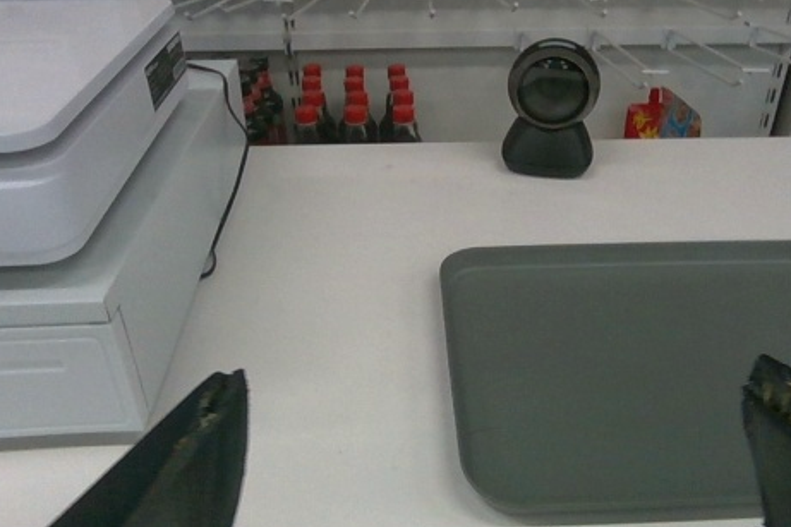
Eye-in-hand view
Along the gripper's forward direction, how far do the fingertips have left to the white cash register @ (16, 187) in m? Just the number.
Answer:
0.222
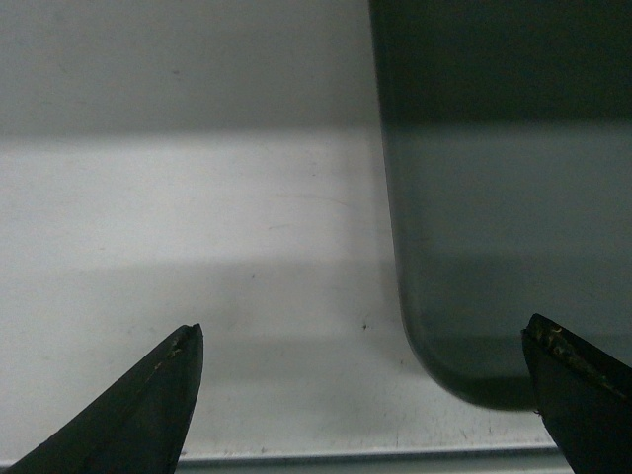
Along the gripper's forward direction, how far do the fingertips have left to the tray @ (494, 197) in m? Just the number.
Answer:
0.057
